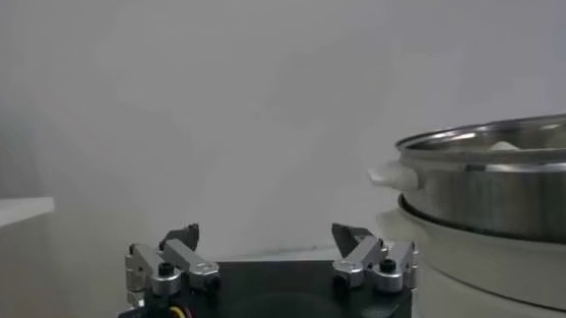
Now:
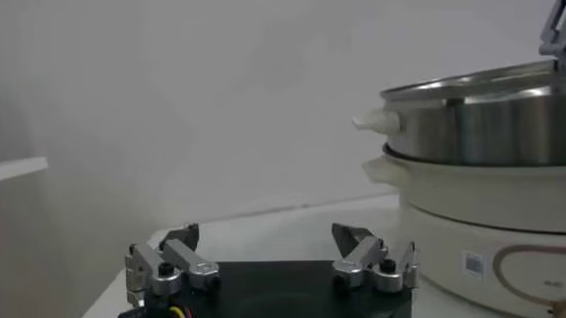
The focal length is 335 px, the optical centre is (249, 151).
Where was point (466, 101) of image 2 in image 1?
[488, 168]
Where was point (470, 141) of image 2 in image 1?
[494, 210]
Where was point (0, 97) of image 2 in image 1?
[11, 129]
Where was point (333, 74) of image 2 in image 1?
[344, 115]
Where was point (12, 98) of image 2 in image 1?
[23, 131]
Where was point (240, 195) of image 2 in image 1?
[247, 234]
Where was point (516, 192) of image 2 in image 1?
[545, 267]
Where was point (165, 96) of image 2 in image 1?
[174, 132]
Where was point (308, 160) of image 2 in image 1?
[317, 200]
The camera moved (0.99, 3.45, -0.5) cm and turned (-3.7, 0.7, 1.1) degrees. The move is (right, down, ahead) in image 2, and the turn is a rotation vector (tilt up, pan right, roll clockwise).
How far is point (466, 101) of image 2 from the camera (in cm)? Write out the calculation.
In image 1: (488, 168)
Lens distortion: small
With the camera's turn undone = (488, 168) rotated by (3.7, -0.7, -1.1) degrees = (482, 142)
Parallax in y = 142 - 101 = 41 px
Pixels from centre = 142 - 151 = -9 px
Depth = (focal length * move down - pixels from centre * move ahead) / parallax = (335 * 3.45 - (-9) * (-0.5)) / 41 = (1155.75 - 4.5) / 41 = 1151.25 / 41 = 28.1 cm
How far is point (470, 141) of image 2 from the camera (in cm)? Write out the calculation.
In image 1: (494, 210)
Lens distortion: small
With the camera's turn undone = (494, 210) rotated by (3.7, -0.7, -1.1) degrees = (487, 183)
Parallax in y = 183 - 141 = 42 px
Pixels from centre = 183 - 151 = 32 px
Depth = (focal length * move down - pixels from centre * move ahead) / parallax = (335 * 3.45 - 32 * (-0.5)) / 42 = (1155.75 - (-16)) / 42 = 1171.75 / 42 = 27.9 cm
